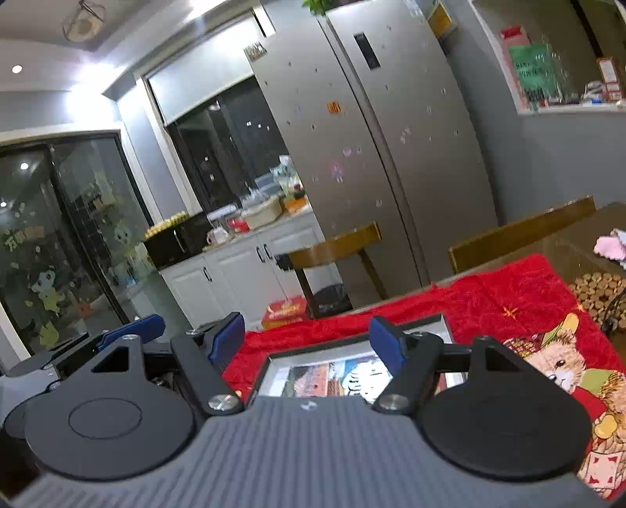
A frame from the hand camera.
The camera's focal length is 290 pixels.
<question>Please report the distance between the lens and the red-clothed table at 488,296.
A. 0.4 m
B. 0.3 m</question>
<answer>A</answer>
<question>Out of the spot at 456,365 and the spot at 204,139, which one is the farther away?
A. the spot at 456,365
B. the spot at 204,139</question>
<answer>B</answer>
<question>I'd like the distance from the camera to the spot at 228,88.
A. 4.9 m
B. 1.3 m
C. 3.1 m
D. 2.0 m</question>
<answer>D</answer>
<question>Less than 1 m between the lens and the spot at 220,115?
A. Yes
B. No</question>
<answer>B</answer>
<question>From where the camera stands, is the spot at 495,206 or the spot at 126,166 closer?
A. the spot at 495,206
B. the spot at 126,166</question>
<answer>A</answer>
